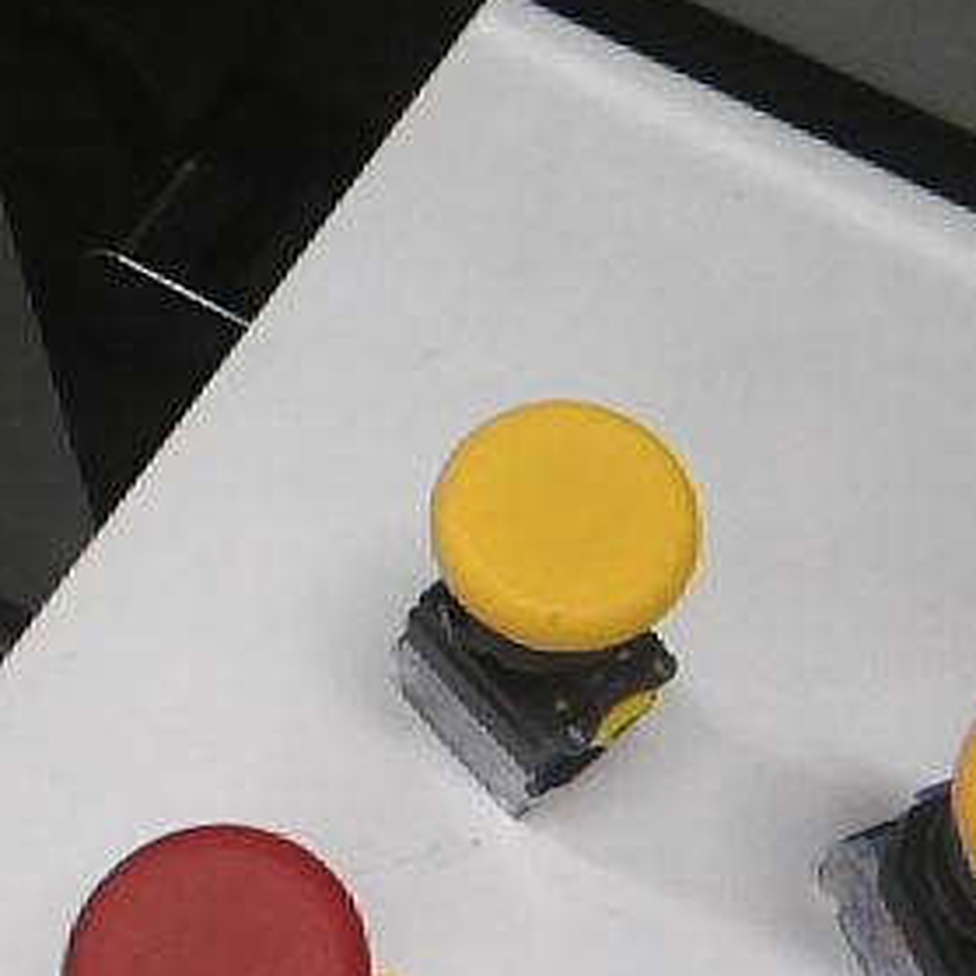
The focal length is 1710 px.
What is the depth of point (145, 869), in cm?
21.6
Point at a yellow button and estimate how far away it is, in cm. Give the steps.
Pixel: (561, 501)
Endpoints: (435, 524), (697, 524)
Apparent size = 697 − 435 = 262 px
Real size ≈ 3.6 cm
Depth = focal length × real size ÷ apparent size = 1710 × 3.6 ÷ 262 = 23.5 cm
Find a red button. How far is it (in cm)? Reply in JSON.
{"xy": [218, 949], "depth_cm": 21.3}
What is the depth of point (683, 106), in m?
0.358
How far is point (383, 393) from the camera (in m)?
0.328
